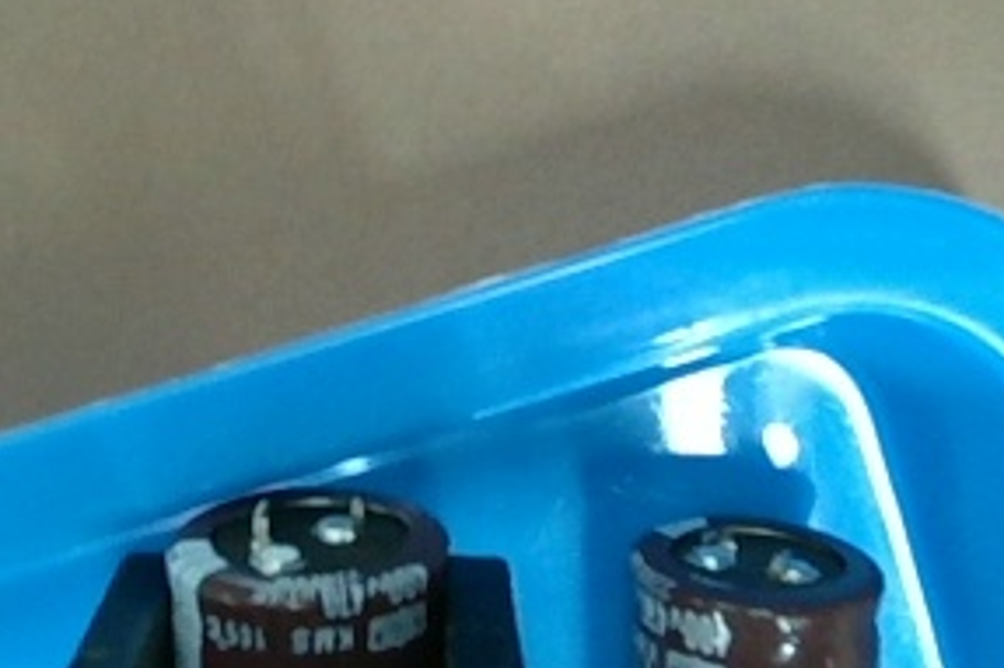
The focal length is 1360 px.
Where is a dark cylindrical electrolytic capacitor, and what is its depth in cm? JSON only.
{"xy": [753, 610], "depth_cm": 15.2}
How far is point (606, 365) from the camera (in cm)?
14.9
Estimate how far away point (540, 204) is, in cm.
17.9
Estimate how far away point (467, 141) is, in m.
0.178
